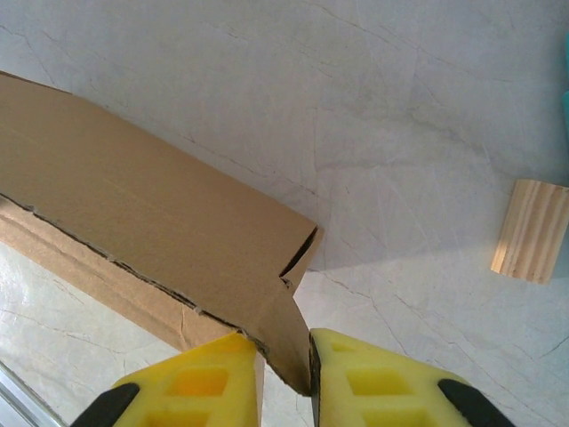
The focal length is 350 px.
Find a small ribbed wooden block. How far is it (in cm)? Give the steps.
Pixel: (532, 230)
Edges: (519, 278), (547, 183)
Size in pixels = sqrt((547 - 519)^2 + (278 - 183)^2) = 99 px
True size ≈ 5.9 cm
Depth = focal length * true size / size in pixels = 350 * 5.9 / 99 = 20.9 cm
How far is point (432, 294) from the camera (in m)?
0.23
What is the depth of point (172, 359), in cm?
7.2
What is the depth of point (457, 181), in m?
0.23
